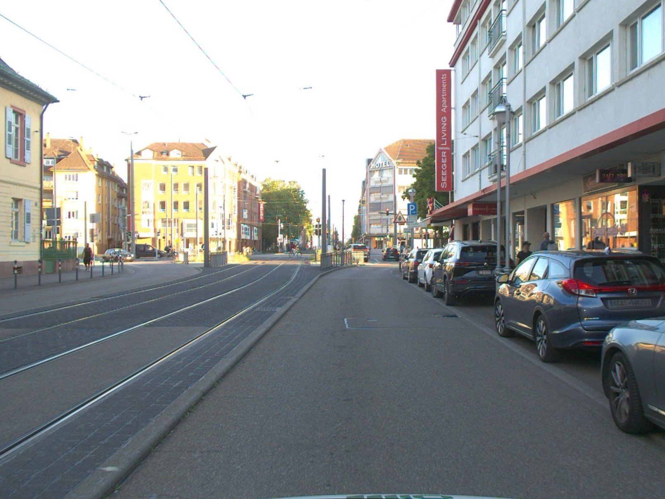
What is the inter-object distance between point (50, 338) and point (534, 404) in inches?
309

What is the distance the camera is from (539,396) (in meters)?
6.97

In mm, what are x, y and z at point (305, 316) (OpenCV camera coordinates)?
(-609, 1425, 15114)

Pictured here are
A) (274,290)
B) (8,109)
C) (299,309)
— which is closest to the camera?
(299,309)

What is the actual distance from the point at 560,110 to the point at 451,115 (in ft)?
68.8

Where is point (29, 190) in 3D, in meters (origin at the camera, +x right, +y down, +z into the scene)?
(-15.25, -2.82, 34.60)

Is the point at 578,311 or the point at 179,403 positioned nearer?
the point at 179,403

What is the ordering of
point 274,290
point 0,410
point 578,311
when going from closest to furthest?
1. point 0,410
2. point 578,311
3. point 274,290

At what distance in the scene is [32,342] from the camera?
1060cm

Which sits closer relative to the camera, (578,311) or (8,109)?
(578,311)

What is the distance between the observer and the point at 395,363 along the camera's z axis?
8.97m

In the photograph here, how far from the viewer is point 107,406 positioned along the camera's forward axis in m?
6.31

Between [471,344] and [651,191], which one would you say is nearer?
[471,344]

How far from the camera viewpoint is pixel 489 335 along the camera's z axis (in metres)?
11.9

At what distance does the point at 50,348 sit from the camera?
32.6 ft

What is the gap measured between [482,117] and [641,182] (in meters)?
19.5

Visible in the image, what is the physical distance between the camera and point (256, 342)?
34.5 feet

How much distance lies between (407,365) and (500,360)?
139 cm

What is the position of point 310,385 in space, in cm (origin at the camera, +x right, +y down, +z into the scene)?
(-24, 144, 751)

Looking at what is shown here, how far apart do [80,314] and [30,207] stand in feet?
72.4

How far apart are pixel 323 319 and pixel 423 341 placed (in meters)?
3.75

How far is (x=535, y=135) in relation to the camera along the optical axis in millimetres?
24258

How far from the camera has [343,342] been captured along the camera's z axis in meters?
11.0
